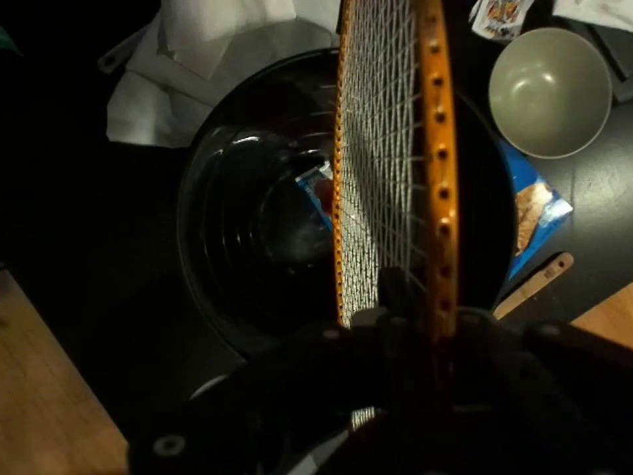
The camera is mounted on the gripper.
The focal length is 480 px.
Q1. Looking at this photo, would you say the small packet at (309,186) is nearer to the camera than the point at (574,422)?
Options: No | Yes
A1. No

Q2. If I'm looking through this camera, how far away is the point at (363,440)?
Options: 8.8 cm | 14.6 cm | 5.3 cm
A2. 8.8 cm

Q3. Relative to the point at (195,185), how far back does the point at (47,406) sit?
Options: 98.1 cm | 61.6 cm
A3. 98.1 cm

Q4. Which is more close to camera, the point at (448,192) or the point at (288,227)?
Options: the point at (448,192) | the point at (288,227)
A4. the point at (448,192)

